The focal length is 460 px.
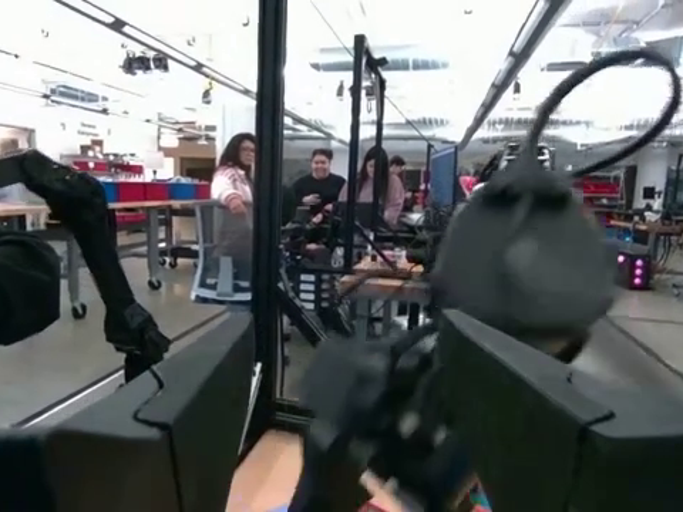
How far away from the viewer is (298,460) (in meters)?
0.658

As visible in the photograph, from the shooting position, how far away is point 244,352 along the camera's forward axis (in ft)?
0.299

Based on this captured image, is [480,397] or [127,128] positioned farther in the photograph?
[127,128]

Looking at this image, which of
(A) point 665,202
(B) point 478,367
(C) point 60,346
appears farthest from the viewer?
(A) point 665,202

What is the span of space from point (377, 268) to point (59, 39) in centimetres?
434.4

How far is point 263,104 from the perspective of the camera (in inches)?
26.45

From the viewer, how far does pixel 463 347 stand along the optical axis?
94 millimetres

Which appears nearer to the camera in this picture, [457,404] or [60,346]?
[457,404]

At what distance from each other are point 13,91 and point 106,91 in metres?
0.879

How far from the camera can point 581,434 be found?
6.2cm

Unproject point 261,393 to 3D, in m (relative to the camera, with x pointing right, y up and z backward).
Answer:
(-0.127, -0.215, -0.720)

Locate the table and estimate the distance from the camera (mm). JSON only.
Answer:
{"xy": [387, 286], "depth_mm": 1924}

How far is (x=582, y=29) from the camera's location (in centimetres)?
479.7

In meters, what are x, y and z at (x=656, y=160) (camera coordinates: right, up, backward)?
(3.473, 1.064, -5.329)

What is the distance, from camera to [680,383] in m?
3.146

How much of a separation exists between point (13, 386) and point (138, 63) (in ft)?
12.133

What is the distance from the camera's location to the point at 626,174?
5.460m

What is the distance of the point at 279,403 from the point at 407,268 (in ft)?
4.730
